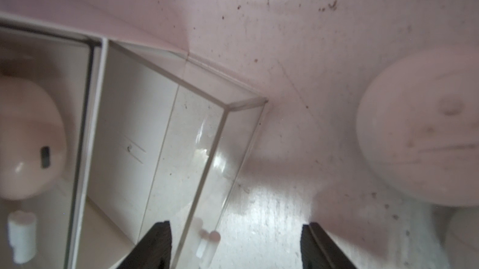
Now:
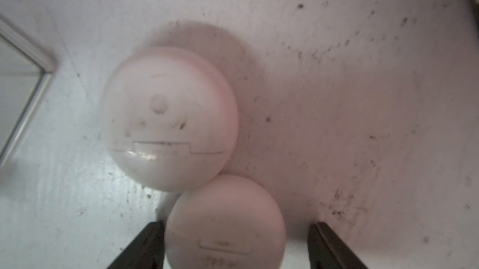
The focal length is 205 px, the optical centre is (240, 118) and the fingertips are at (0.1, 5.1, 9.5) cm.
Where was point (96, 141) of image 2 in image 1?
[329, 164]
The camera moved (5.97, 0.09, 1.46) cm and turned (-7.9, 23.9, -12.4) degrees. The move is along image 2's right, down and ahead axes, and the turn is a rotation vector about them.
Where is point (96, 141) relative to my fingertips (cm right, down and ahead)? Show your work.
In image 1: (329, 164)
Lens distortion: small
Without the rotation = (329, 164) rotated by (7.9, -23.9, 12.4) degrees = (230, 140)
Shift in x = 230 − 96 = 134 px
Pixels from centre = 230 − 240 = -10 px
Depth = (focal length × move right − pixels from centre × move ahead) ÷ shift = (205 × 5.97 − (-10) × 1.46) ÷ 134 = (1223.85 − (-14.6)) ÷ 134 = 1238.45 ÷ 134 = 9.2 cm
Right of the camera = (x − centre x) × depth ÷ focal length = (96 − 240) × 9.2 ÷ 205 = -6.5 cm
Down from the camera = (y − centre y) × depth ÷ focal length = (141 − 118) × 9.2 ÷ 205 = 1.0 cm
From the fingertips = (right, down, depth) − fingertips = (-6.5, 1.0, 9.2) − (0.1, 5.1, 9.5) = (-6.6, -4.1, -0.3) cm
If I closed now, would that point be between the fingertips? no
